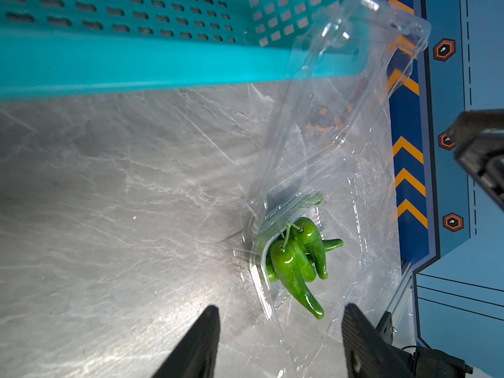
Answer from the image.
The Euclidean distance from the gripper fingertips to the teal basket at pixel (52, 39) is 0.106 metres.
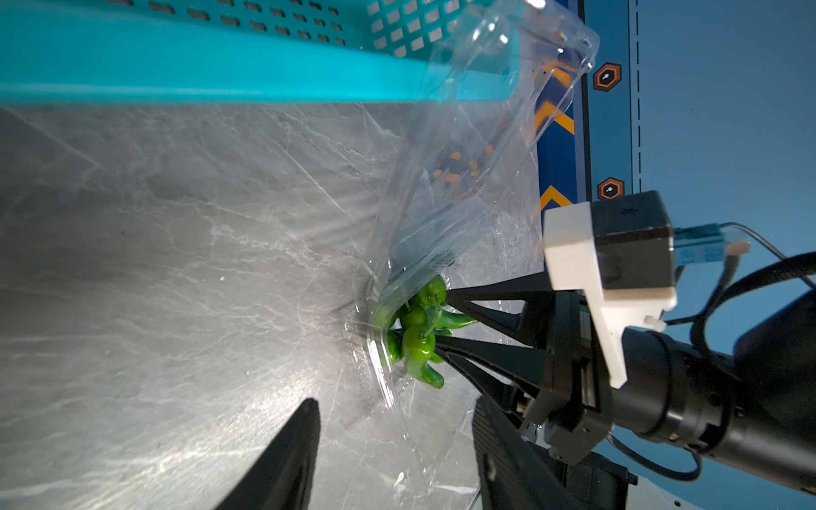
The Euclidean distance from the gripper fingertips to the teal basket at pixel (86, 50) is 0.113 metres.
